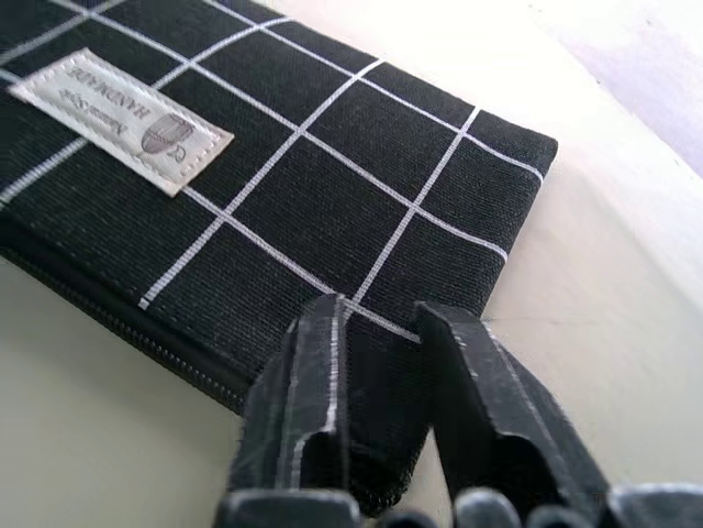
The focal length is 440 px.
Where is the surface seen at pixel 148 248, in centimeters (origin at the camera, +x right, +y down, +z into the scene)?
(-4.4, -0.3, 9.6)

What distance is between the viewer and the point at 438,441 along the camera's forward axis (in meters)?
0.079

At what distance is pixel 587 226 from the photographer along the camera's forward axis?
0.508ft

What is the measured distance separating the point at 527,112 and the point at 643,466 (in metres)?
0.139

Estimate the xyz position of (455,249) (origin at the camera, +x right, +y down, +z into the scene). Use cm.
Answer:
(2.9, -0.4, 11.4)

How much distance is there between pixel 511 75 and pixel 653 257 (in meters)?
0.102

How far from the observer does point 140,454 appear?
9.3cm

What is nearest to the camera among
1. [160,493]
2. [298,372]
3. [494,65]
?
[298,372]

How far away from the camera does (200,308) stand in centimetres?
9.1

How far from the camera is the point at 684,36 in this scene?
24.4 centimetres

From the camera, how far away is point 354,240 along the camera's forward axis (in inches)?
4.27

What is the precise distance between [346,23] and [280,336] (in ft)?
0.540

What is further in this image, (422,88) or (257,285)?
(422,88)

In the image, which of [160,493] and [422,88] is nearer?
[160,493]

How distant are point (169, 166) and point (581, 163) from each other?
0.508 ft

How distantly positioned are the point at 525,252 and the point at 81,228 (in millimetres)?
128

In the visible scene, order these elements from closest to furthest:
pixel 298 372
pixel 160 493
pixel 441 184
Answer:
pixel 298 372 < pixel 160 493 < pixel 441 184

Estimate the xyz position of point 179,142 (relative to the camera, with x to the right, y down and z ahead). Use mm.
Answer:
(-43, -31, 111)

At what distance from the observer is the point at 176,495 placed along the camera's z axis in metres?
0.089

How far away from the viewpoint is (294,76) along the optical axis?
0.132m

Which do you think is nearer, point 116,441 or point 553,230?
point 116,441

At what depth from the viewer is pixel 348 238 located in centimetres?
10.9

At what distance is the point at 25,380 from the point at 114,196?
0.046 metres
